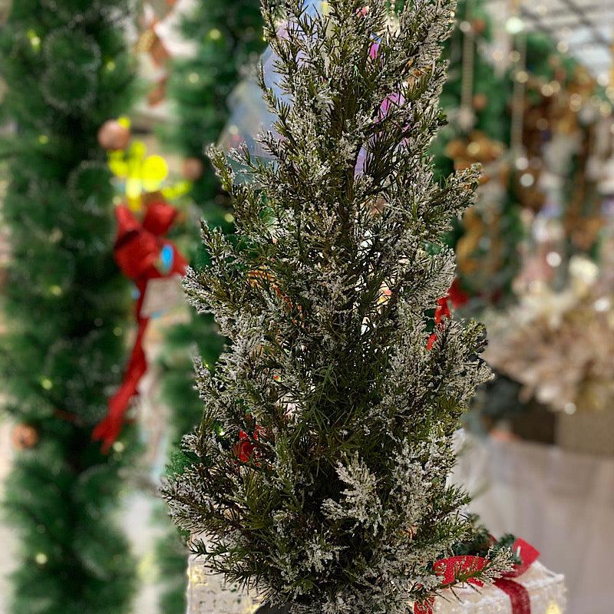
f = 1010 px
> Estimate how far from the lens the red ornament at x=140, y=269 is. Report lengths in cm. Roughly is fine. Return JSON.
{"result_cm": 157}
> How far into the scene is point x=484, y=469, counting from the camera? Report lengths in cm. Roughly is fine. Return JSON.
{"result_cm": 183}
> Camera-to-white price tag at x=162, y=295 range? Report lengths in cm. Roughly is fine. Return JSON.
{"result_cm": 162}
